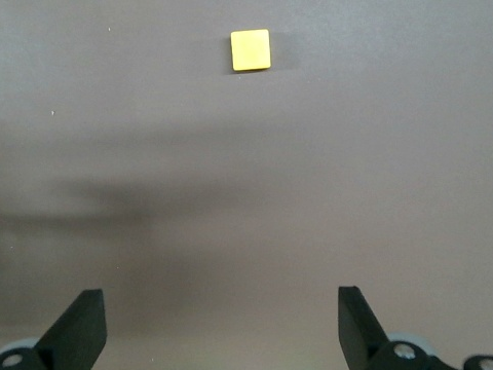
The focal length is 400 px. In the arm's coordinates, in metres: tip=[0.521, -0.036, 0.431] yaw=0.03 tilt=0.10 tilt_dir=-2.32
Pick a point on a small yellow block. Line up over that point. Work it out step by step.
Small yellow block: at (251, 44)
Going straight down, the gripper lands at: (257, 135)
Gap right in the image ~ -0.007 m
Gap up in the image ~ 0.129 m
Image right, in the arm's axes = (cos(yaw), sin(yaw)) = (cos(0.03), sin(0.03)) = (1.000, 0.030)
Image up, in the arm's axes = (-sin(yaw), cos(yaw)) = (-0.030, 1.000)
Move = gap right * image right + gap up * image up = -0.007 * (1.000, 0.030) + 0.129 * (-0.030, 1.000) = (-0.011, 0.129) m
Target = tip + move = (0.521, -0.036) + (-0.011, 0.129) = (0.510, 0.093) m
Length of the move = sqrt((-0.011)**2 + 0.129**2) = 0.129 m
Already lined up (within 0.02 m)? 0.129 >= 0.02, so no
